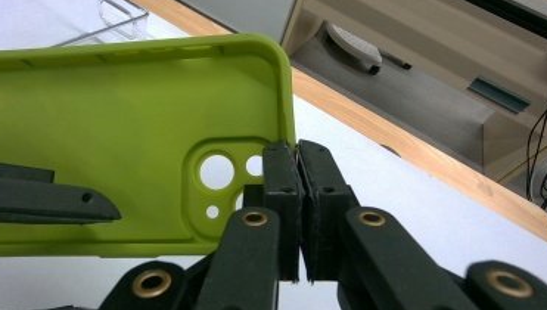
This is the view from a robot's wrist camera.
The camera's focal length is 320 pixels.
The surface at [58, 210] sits 7.5 centimetres from the camera.
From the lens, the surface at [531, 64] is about 117.0 centimetres away.
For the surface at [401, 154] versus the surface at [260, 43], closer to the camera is the surface at [260, 43].
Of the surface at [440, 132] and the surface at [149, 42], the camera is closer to the surface at [149, 42].
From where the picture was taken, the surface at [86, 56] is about 10.5 centimetres away.
